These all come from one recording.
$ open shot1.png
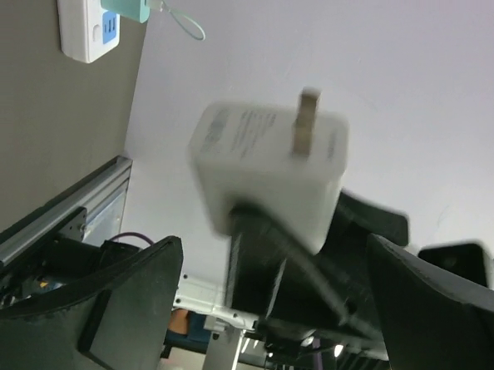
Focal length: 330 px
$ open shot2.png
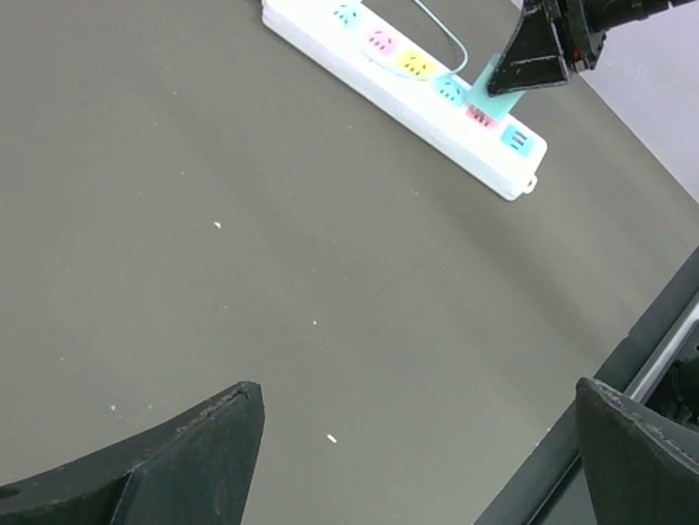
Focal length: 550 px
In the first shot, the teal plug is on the left.
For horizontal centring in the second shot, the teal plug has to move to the left.
